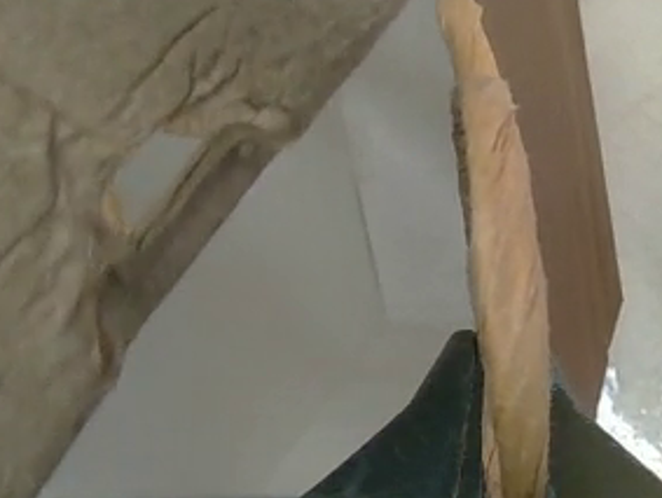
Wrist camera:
Find the depth of the spot at (597, 50). Answer in centimeters. Round it. 46 cm
Is the distance from the camera to the spot at (595, 433) smaller than the distance from the camera to the spot at (621, 209)? yep
Guess how far the spot at (656, 302) is from the lens. Answer in centimeters. Round it. 44 cm
Please give distance of the spot at (621, 209) from the spot at (632, 384). Answer in centimeters. Round it. 9 cm
how far is the spot at (597, 50) from the spot at (595, 433) in real life
Answer in centimeters. Round it. 40 cm
Estimate how far from the lens the spot at (632, 384) is. Answer in centimeters. Round it. 44 cm
